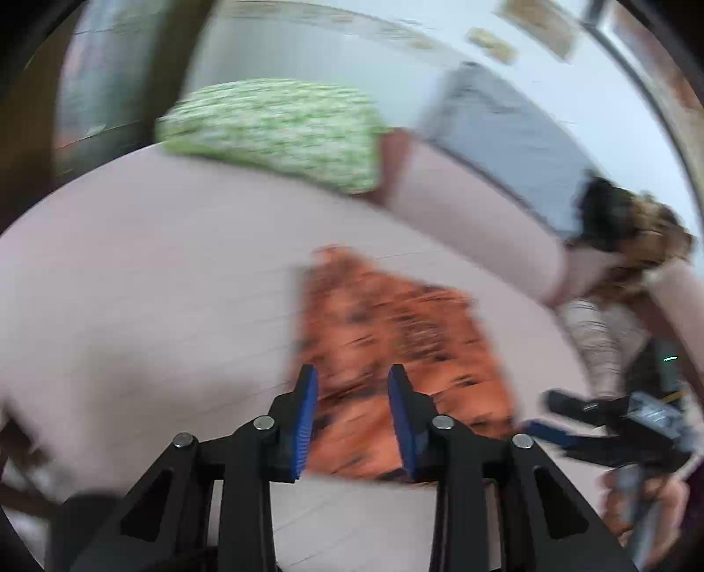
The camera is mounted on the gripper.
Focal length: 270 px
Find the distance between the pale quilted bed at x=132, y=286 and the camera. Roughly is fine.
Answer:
204mm
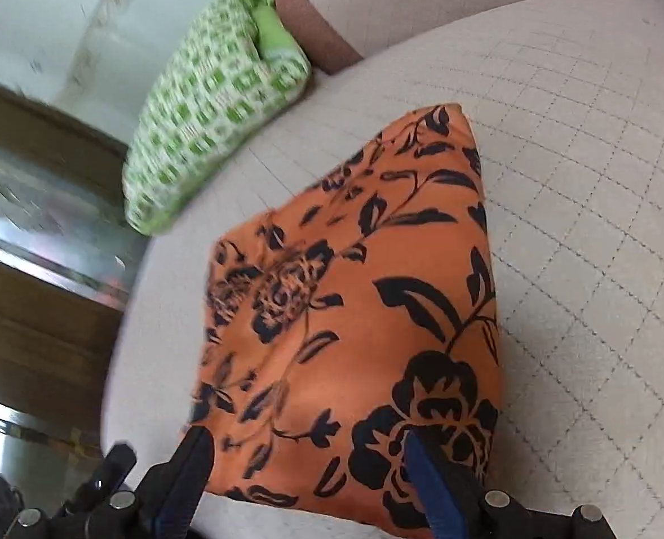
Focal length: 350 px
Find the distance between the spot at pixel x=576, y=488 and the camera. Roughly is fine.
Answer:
99mm
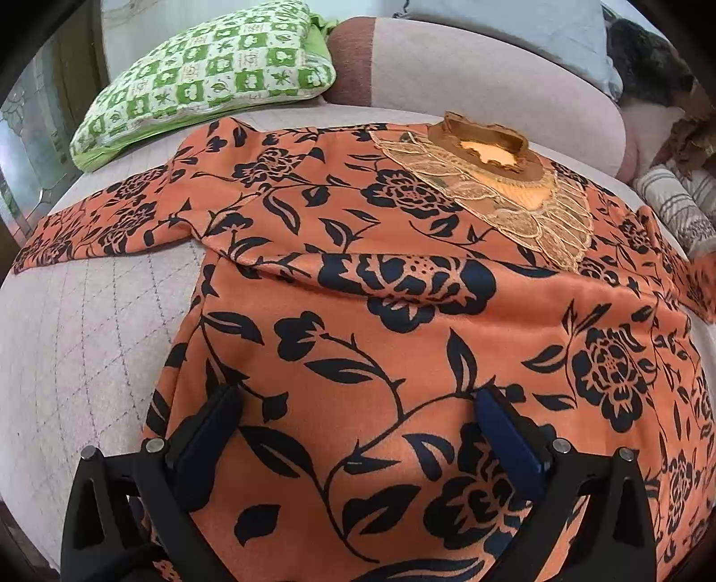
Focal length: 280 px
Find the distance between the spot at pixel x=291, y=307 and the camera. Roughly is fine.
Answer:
133mm
